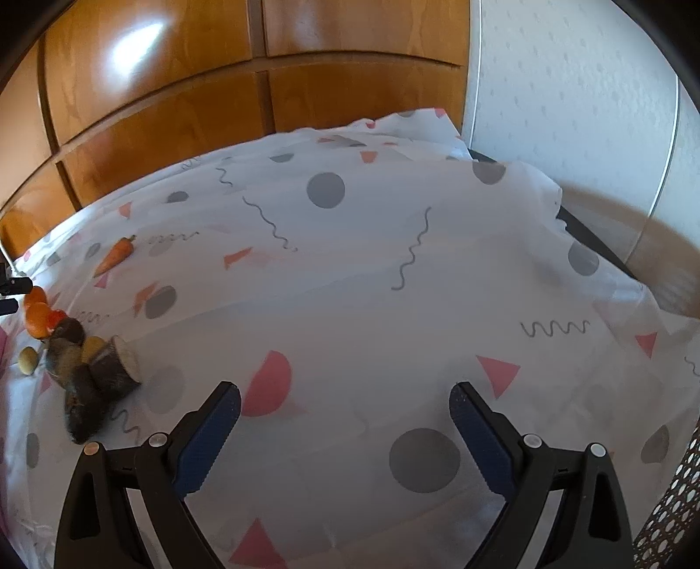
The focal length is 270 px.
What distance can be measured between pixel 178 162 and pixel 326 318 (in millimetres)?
391

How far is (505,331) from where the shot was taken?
0.14 m

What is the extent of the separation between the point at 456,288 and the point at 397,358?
66mm

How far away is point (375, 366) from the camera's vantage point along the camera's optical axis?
0.13 m

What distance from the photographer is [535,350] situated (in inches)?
5.14

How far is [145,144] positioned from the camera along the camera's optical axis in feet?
0.92

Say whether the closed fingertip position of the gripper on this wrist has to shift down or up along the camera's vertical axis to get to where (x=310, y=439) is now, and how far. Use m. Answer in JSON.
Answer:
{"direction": "down", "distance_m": 0.023}

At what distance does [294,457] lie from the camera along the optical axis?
10.2 centimetres

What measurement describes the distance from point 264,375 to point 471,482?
11.3 centimetres

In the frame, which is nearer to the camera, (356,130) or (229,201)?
(229,201)

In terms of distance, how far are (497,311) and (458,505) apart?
11.6 centimetres

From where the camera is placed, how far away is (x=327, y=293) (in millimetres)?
165

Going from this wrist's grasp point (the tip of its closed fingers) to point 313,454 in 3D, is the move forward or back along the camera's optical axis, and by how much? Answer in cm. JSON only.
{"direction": "back", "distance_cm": 2.6}

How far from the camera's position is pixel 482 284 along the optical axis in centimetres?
16.5

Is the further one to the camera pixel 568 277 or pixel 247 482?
pixel 568 277

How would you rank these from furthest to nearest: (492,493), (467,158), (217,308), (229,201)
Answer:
1. (467,158)
2. (229,201)
3. (217,308)
4. (492,493)

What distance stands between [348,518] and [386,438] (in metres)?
0.04

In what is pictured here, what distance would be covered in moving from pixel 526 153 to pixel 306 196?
0.41 m

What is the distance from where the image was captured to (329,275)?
0.574 feet

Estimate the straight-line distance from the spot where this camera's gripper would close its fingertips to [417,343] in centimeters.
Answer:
4.3

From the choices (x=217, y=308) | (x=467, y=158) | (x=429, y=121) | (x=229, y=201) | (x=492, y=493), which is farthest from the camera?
(x=467, y=158)

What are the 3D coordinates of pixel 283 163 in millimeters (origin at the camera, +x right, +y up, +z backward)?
(-68, 158, -265)

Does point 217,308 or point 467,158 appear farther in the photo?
point 467,158

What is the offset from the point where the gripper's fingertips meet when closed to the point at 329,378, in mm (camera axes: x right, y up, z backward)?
(-8, 1, 1)

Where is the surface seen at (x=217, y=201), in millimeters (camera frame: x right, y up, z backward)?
(-121, 99, -223)

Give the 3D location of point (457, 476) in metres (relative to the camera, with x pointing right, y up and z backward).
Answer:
(0.050, -0.075, -0.092)

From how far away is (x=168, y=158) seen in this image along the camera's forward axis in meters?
0.31
